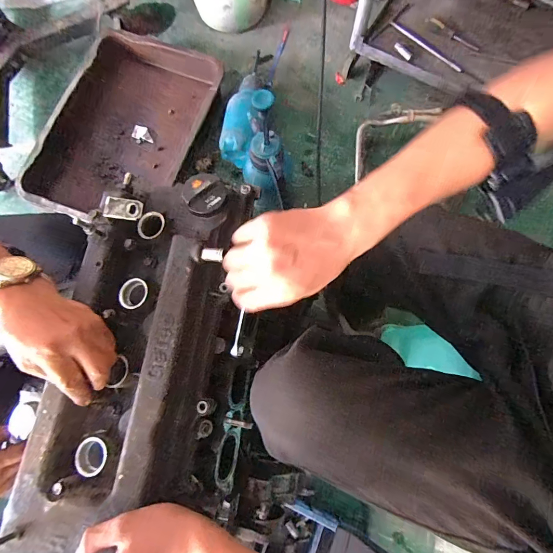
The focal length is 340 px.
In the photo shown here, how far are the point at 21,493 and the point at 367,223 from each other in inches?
16.84

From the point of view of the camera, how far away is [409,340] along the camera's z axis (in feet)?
2.215

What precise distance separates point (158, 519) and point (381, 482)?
20.4 centimetres

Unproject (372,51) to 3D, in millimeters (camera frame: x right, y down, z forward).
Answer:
(304, -714, 1064)

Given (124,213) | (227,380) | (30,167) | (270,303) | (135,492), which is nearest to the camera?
(270,303)

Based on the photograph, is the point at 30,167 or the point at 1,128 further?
the point at 1,128

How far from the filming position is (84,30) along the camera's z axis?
113.5 centimetres

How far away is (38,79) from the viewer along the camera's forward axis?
1163 mm

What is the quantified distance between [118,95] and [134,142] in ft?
0.543

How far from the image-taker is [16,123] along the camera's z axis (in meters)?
1.126

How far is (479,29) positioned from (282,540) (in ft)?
5.414

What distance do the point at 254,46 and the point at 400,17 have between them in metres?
0.497

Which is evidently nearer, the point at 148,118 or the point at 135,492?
the point at 135,492

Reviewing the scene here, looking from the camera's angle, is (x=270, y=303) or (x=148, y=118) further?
(x=148, y=118)

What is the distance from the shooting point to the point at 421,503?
0.303m

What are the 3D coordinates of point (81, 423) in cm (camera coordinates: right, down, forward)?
(-21.3, 16.1, 37.6)

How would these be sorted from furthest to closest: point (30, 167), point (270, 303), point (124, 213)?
point (30, 167), point (124, 213), point (270, 303)

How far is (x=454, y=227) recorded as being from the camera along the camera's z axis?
0.475 meters

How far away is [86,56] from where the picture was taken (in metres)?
1.185

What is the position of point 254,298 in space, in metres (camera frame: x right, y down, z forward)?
(-0.019, 0.019, 0.296)

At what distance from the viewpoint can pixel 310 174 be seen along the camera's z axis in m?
1.080

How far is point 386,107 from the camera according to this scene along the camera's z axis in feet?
3.840

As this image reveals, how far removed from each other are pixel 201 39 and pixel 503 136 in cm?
124.9
